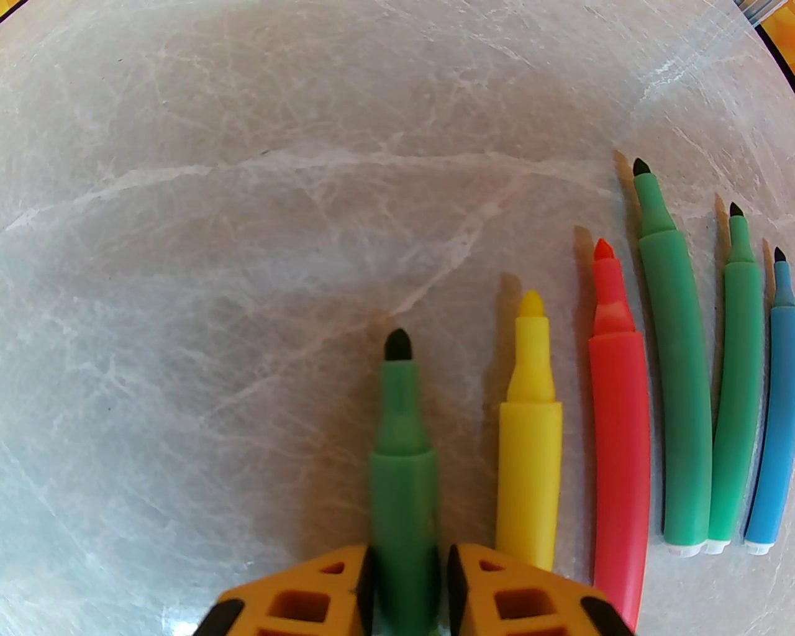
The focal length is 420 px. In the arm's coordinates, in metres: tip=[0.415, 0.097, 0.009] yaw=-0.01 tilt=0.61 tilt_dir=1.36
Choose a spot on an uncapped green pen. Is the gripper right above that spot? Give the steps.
Uncapped green pen: at (401, 422)
Going straight down, the gripper lands at: (412, 550)
Error right in the picture: about -0.003 m
Error up in the picture: about 0.031 m
Picture right, in the arm's axes = (cos(yaw), sin(yaw)) = (cos(-0.01), sin(-0.01)) = (1.000, -0.010)
Picture up, in the arm's axes = (-sin(yaw), cos(yaw)) = (0.010, 1.000)
Move = error right * picture right + error up * picture up = -0.003 * (1.000, -0.010) + 0.031 * (0.010, 1.000) = (-0.003, 0.031) m
New position = tip + move = (0.415, 0.097) + (-0.003, 0.031) = (0.412, 0.128) m
Distance to move = sqrt((-0.003)^2 + 0.031^2) = 0.031 m
Lined up (within 0.02 m)? 0.031 >= 0.02, so no
